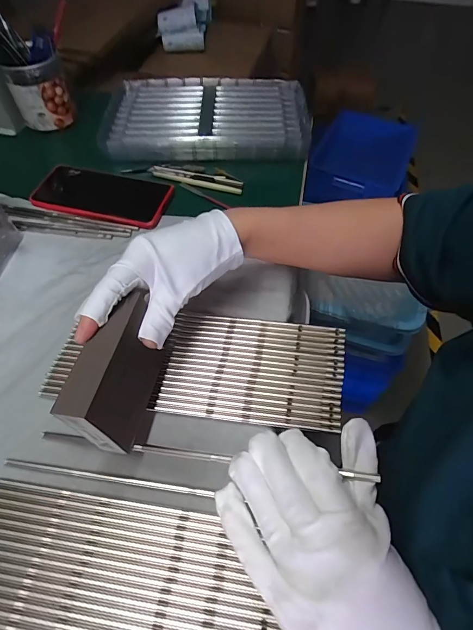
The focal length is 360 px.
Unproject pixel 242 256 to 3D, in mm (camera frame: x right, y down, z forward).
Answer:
(5, -48, 300)

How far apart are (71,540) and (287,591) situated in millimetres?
154

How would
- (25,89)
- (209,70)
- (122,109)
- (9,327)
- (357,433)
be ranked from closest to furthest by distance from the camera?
(357,433) → (9,327) → (25,89) → (122,109) → (209,70)

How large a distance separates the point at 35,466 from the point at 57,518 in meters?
0.045

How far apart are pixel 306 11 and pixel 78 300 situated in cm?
238.7

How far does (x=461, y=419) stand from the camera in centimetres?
21.0

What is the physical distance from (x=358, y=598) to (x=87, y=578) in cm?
17.4

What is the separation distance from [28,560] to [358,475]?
0.751 feet

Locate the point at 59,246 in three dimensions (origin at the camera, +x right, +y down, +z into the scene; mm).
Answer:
(-200, -78, 409)

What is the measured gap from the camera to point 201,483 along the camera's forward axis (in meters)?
0.274

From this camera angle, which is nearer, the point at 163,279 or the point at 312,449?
the point at 312,449

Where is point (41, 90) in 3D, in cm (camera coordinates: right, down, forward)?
(-25.4, -29.2, 47.1)

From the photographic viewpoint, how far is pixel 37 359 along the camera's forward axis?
0.333 meters

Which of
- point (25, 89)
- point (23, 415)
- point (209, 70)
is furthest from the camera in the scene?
point (209, 70)

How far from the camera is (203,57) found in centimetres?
93.3

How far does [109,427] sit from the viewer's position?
11.38 inches

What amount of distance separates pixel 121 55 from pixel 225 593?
1.242 meters

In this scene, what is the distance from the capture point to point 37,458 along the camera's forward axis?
11.21 inches

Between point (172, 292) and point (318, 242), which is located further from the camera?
point (318, 242)

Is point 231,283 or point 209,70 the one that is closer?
point 231,283

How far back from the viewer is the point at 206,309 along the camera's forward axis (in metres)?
0.361

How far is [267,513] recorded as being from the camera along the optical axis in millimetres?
217

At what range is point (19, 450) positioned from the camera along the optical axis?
0.943 feet
